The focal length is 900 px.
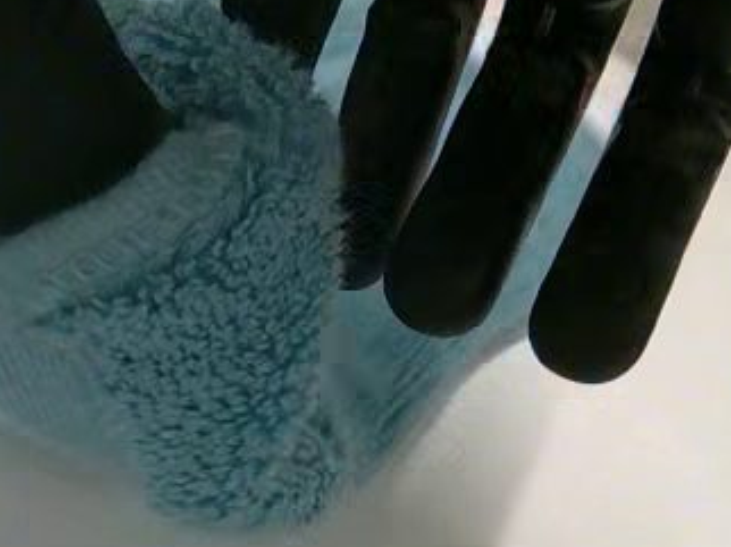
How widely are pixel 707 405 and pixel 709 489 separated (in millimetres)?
45

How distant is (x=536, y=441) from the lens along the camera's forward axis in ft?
0.769

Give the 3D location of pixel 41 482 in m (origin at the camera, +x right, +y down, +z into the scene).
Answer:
(-0.058, 0.037, 0.154)

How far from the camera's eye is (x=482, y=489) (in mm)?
211

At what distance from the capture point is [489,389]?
0.239 metres

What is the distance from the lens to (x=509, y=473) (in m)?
0.220

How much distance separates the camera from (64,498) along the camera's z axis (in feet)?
0.507

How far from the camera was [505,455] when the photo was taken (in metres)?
0.224

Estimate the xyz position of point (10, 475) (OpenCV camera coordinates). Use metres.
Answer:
(-0.063, 0.036, 0.152)

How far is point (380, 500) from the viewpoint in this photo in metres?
0.191

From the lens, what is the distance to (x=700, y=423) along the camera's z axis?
0.951ft

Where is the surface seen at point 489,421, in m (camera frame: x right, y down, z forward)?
(0.032, 0.038, 0.229)

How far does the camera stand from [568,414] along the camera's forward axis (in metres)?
0.251
